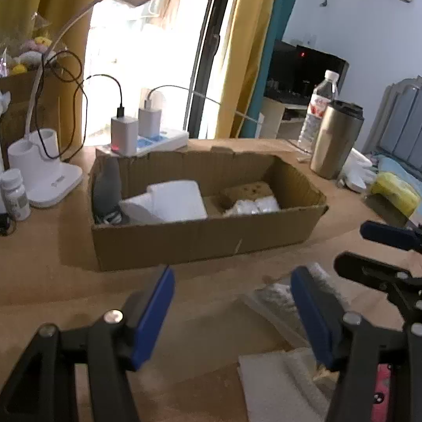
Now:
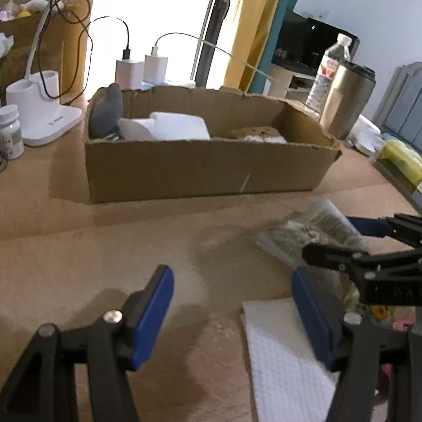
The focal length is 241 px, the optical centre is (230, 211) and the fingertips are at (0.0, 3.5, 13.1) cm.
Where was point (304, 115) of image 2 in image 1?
[293, 168]
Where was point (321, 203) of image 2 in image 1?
[308, 261]
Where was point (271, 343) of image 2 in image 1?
[264, 390]
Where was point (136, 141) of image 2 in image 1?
[137, 225]
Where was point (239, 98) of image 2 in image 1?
[230, 157]
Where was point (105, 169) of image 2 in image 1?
[111, 247]
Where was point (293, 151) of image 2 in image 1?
[281, 216]
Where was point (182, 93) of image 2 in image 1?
[175, 158]
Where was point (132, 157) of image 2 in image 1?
[134, 236]
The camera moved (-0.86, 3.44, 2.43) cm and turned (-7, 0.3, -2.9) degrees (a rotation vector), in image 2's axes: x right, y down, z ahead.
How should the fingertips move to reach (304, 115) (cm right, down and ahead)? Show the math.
In image 1: (293, 168)
Lens distortion: too large to triangulate
Depth by eye ≈ 30.2 cm
Right of the camera ≈ 10.1 cm
Down from the camera ≈ -13.2 cm
Offset = (right, down, depth) - fingertips = (10.1, -13.2, 30.2) - (0.0, 3.5, 13.1) = (10.1, -16.7, 17.1) cm
Between the fingers? no
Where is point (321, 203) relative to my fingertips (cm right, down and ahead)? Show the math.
In image 1: (308, 261)
Lens distortion: too large to triangulate
Depth by eye ≈ 22.2 cm
Right of the camera ≈ 8.8 cm
Down from the camera ≈ -0.8 cm
Offset = (right, down, depth) - fingertips = (8.8, -0.8, 22.2) - (0.0, 3.5, 13.1) = (8.8, -4.3, 9.1) cm
Between the fingers? no
